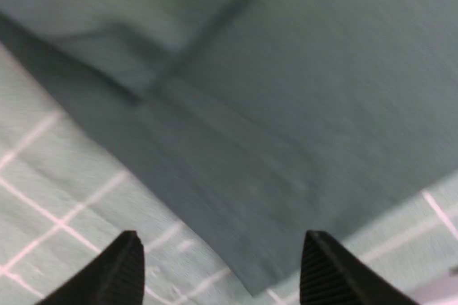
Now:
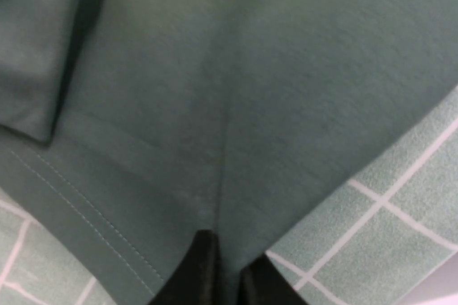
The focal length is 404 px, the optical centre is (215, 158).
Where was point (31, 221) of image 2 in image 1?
[62, 227]
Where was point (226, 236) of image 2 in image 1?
on the gripper
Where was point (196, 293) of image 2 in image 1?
on the gripper
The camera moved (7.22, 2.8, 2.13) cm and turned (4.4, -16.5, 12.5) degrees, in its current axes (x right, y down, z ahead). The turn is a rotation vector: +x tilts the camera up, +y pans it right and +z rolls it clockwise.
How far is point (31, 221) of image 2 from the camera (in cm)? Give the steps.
Match in image 1: (62, 227)
Lens distortion: small
With the camera's turn undone = (62, 227) rotated by (-4.4, 16.5, -12.5) degrees = (203, 273)
Shift in x = 203 - 31 = 172 px
Pixels from centre = 203 - 215 = -12 px
Depth = (focal length * move right - pixels from centre * move ahead) / shift = (404 * 7.22 - (-12) * 2.13) / 172 = (2916.88 - (-25.56)) / 172 = 2942.44 / 172 = 17.1 cm
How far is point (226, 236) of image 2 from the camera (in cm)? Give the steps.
Match in image 1: it moves with the camera, so can't triangulate
Estimated depth: about 10.9 cm
